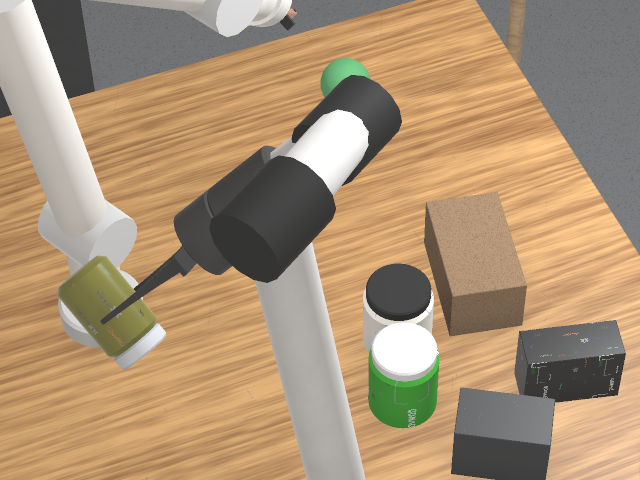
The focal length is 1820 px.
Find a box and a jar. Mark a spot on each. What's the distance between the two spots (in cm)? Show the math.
Box: pixel (502, 435), depth ≈ 199.8 cm
Jar: pixel (403, 375), depth ≈ 202.3 cm
Gap across the image ≈ 12.5 cm
Depth gap = 202.3 - 199.8 = 2.5 cm
Distance = sqrt(gap across the image^2 + depth gap^2) = sqrt(12.5^2 + 2.5^2) = 12.7 cm
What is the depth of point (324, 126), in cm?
159.0
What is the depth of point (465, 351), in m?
2.174
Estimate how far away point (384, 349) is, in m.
2.043
